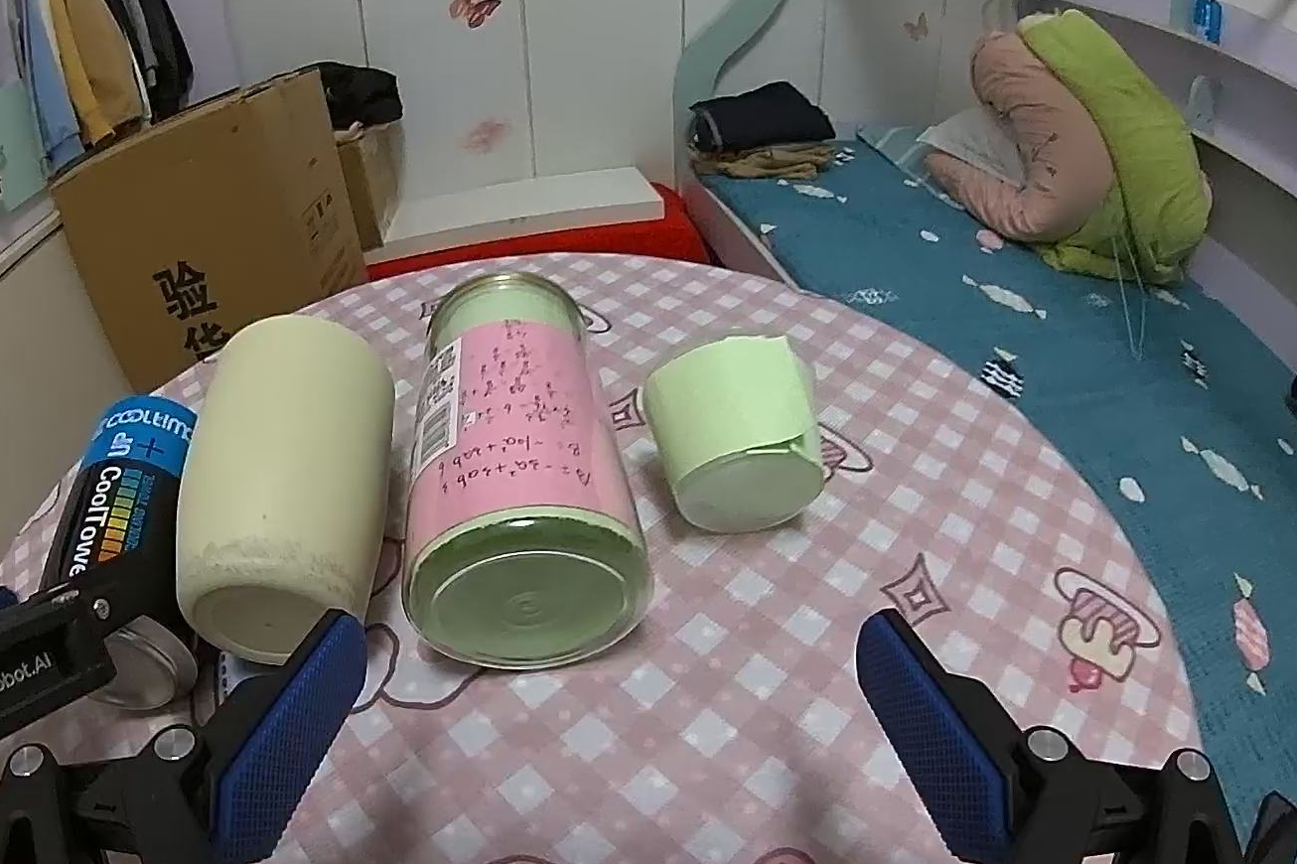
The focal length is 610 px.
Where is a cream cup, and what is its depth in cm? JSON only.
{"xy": [281, 490], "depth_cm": 15.4}
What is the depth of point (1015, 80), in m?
0.97
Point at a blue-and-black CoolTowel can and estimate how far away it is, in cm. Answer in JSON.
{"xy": [116, 500], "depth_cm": 15.7}
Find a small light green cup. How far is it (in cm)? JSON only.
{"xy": [736, 427], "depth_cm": 18.2}
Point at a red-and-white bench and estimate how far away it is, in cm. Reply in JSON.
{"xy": [533, 220], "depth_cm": 128.2}
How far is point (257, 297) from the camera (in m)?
0.85
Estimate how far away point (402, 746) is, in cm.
16.0
